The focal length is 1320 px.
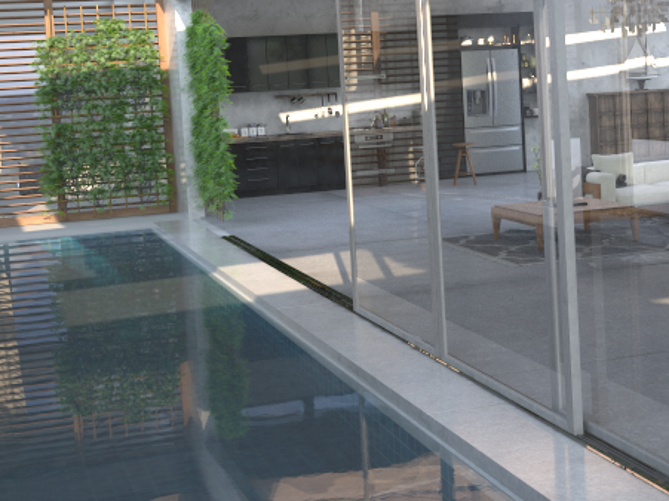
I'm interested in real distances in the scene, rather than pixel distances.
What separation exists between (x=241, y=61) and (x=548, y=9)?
43.5ft

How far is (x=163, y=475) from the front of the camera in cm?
628

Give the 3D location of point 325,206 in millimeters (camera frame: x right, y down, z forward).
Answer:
(-110, -570, 17084)

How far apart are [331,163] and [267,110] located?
1267 mm

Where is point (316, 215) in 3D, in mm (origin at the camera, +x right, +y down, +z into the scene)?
(-212, -429, 16118)

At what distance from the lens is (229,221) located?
632 inches

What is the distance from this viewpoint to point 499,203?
267 inches

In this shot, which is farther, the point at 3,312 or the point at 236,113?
the point at 236,113

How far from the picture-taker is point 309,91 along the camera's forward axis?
19587 millimetres

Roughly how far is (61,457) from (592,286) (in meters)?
2.74

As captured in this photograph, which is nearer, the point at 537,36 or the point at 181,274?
the point at 537,36

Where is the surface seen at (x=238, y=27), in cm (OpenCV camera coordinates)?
(-141, -326, 1919)

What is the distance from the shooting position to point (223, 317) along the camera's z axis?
1012cm

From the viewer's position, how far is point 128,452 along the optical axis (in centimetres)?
669

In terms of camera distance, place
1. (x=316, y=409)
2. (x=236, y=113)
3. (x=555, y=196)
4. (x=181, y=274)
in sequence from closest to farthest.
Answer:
(x=555, y=196) → (x=316, y=409) → (x=181, y=274) → (x=236, y=113)

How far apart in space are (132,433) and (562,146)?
2743 millimetres

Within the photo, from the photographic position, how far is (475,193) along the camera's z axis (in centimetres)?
710

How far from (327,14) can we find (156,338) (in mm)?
10894

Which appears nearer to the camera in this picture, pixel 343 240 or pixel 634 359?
pixel 634 359

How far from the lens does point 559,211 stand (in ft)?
19.9

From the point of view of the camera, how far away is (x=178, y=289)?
456 inches

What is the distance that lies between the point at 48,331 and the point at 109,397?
2368mm

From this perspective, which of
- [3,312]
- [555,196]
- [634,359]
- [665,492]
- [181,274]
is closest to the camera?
[665,492]
